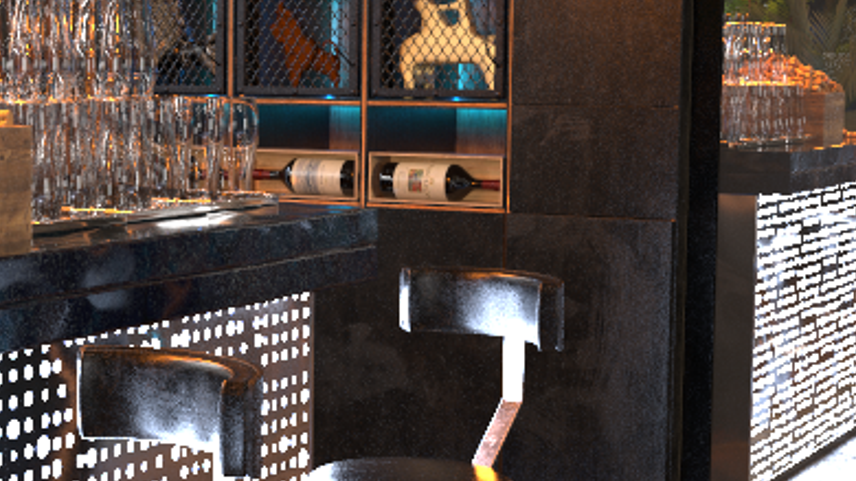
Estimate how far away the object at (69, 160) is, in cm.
330.0
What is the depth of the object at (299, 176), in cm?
551.8
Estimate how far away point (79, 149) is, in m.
3.460
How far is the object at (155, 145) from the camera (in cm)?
354.2
